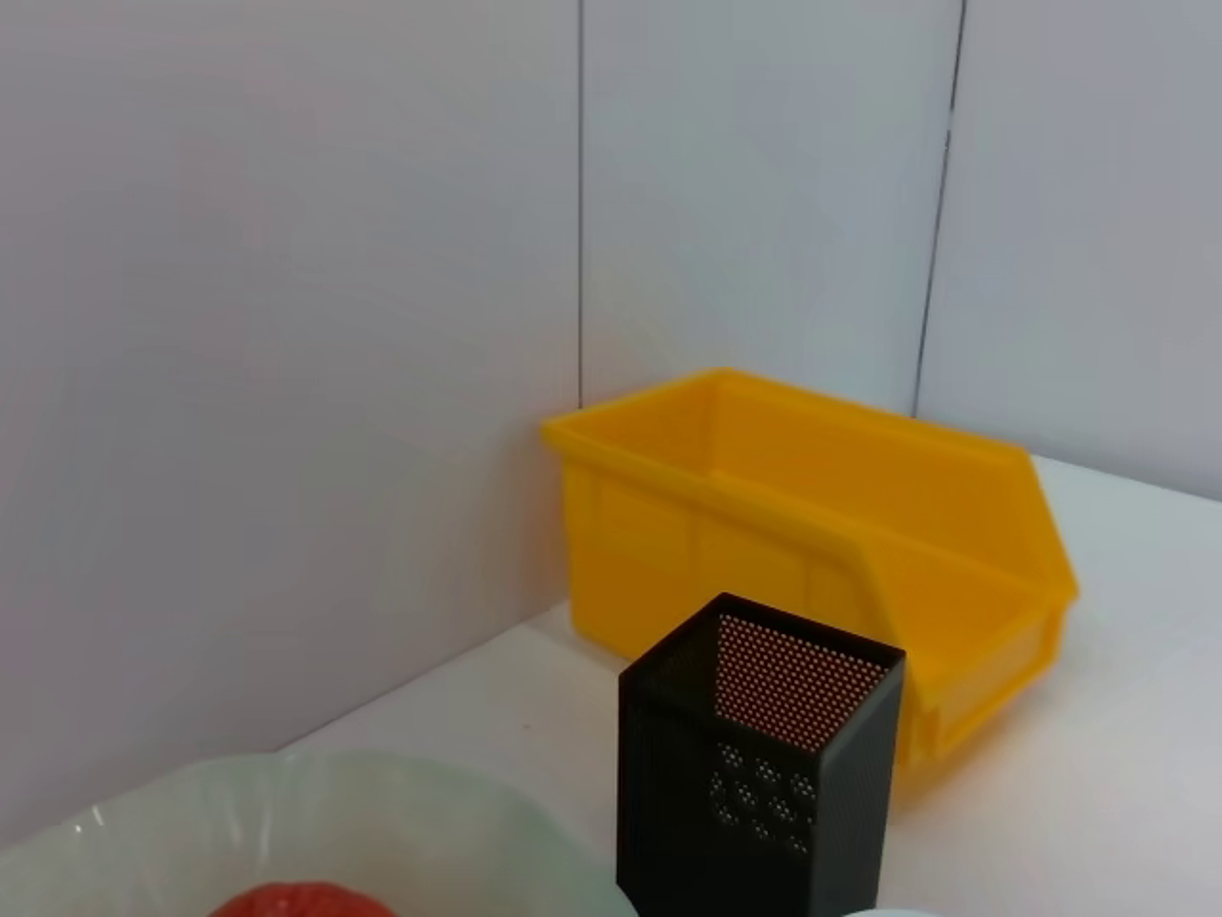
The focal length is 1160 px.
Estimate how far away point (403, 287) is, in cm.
50.1
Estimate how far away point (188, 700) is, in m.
0.472
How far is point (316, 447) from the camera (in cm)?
48.7
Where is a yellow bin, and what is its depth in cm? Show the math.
Position in the image: (898, 530)
Opposite edges: (565, 502), (1058, 635)
Span in the image = sqrt((1058 - 565)**2 + (635 - 502)**2) = 511 px
True span ~ 23.6 cm
Depth = focal length * true span / span in the image = 1160 * 23.6 / 511 = 53.6 cm
